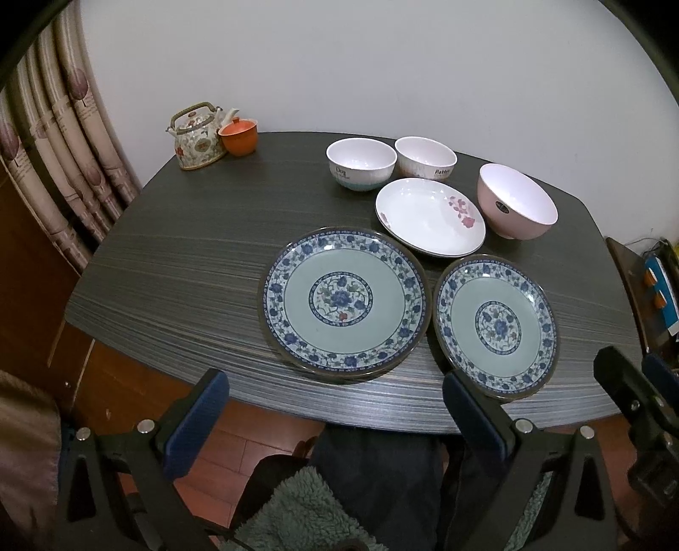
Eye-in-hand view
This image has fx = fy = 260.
Given the blue-patterned plate at <345, 303> and the orange cup, the object that is smaller in reality is the orange cup.
In camera directions, the pink bowl at <505, 186> must be moved to the floral teapot at <194, 127> by 60 cm left, 17 cm up and 6 cm forward.
In image terms, the vertical direction the floral teapot must move to reach the blue-patterned plate at <345, 303> is down.
The side of the image the floral teapot must move toward to reach the blue-patterned plate at <345, 303> is the right.
